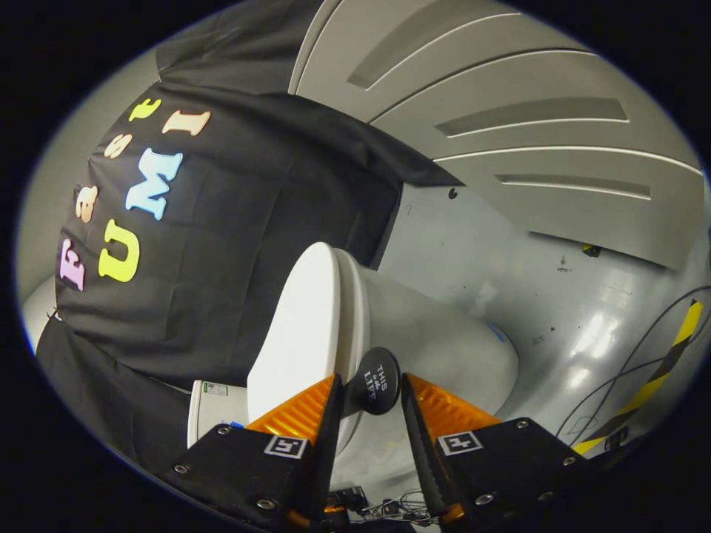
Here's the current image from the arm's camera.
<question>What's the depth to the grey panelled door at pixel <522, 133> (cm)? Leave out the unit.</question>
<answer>14.5</answer>
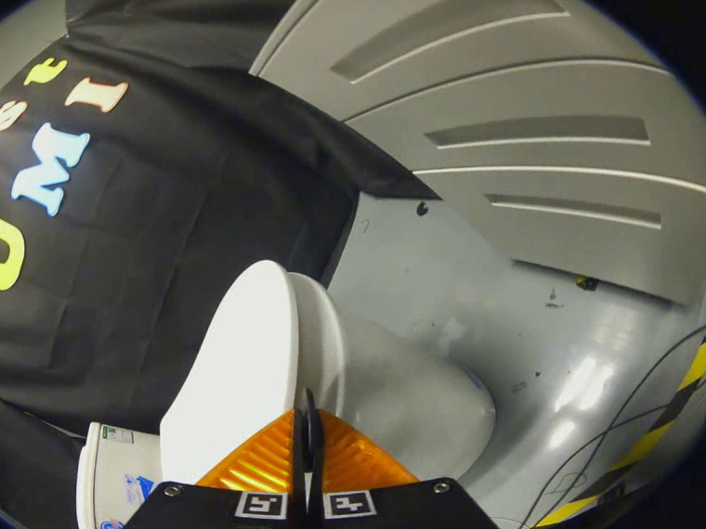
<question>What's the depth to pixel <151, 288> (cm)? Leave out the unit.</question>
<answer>85.4</answer>
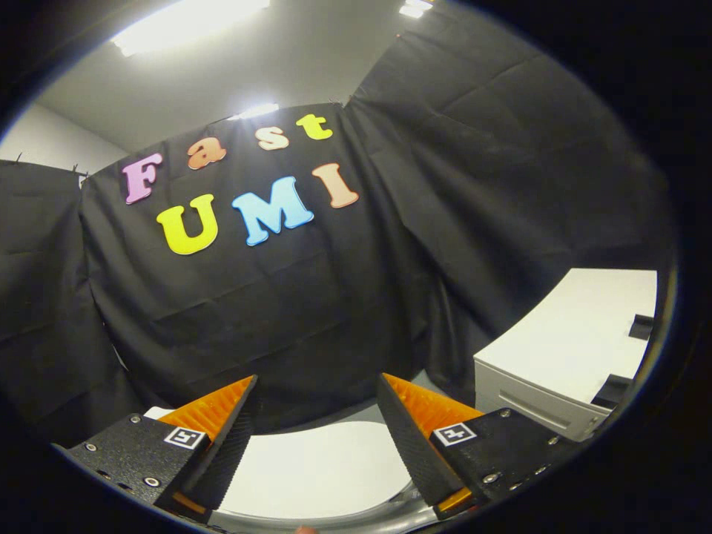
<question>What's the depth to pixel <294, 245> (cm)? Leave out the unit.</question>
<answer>113.9</answer>
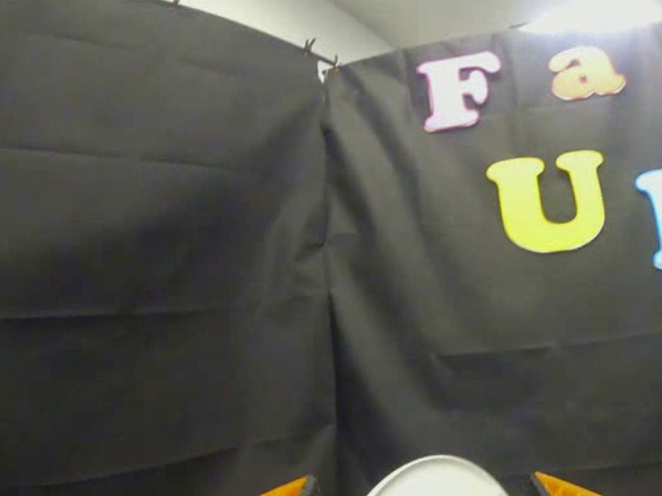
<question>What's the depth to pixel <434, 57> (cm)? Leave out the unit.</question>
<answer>141.6</answer>
